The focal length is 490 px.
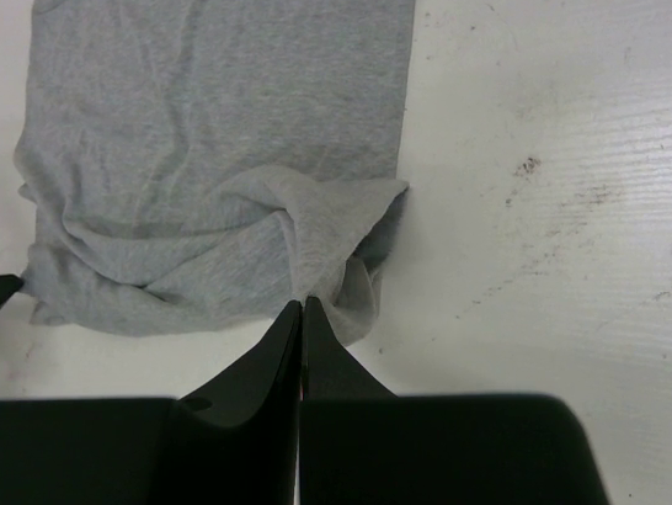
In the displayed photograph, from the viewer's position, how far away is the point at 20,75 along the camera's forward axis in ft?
1.607

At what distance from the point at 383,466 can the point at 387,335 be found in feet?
0.740

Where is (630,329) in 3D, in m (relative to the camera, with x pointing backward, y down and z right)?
(-0.197, 0.031, 0.119)

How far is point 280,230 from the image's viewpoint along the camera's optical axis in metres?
0.268

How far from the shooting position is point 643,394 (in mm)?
194

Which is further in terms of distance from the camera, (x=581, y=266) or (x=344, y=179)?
(x=344, y=179)

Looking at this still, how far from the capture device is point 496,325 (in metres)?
0.225

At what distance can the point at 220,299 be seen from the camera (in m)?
0.292

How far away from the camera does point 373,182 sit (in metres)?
0.256

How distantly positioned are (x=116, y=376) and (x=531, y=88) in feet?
1.151

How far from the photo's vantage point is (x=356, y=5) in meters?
0.273

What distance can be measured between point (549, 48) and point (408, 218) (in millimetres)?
100

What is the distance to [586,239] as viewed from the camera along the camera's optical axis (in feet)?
0.679

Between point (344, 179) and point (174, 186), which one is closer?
point (344, 179)

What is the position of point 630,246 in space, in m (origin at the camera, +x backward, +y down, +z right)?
(-0.199, -0.002, 0.120)

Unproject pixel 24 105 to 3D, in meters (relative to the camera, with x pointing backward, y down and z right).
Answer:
(-0.483, -0.152, -0.323)

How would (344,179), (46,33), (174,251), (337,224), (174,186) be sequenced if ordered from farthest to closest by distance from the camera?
(46,33) → (174,186) → (174,251) → (344,179) → (337,224)

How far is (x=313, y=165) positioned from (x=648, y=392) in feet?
0.638

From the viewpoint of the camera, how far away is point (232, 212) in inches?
12.03

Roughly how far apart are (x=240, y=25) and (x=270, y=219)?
0.145 meters

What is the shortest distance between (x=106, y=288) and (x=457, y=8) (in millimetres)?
301

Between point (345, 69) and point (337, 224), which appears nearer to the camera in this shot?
point (337, 224)

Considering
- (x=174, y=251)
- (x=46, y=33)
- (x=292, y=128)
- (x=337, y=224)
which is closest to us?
(x=337, y=224)
